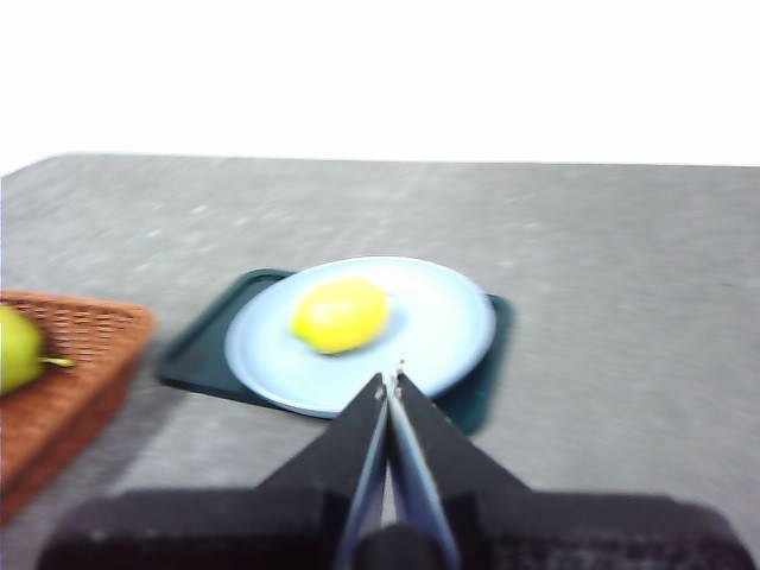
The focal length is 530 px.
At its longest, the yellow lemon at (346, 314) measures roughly 7.3 centimeters.
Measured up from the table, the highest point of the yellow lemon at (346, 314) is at 6.3 centimeters.
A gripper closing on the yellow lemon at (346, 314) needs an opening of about 5.0 centimeters.
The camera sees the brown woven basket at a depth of 29.5 centimeters.
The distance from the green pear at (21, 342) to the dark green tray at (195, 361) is 11.7 centimeters.
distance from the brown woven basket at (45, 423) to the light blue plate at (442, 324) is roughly 27.0 centimeters
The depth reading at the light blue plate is 42.8 centimeters.
